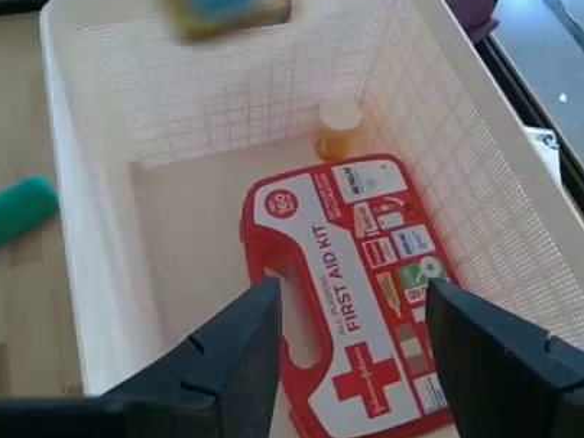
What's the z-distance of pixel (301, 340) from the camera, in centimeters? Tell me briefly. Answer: Roughly 37.7 cm.
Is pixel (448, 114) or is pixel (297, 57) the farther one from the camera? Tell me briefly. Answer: Pixel (297, 57) is the farther one.
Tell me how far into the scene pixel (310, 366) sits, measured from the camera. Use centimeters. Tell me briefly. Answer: Its depth is about 36.4 cm.
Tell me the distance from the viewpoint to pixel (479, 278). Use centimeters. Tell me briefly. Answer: Roughly 37.9 cm.
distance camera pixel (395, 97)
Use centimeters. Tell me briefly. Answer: Its depth is about 45.0 cm.
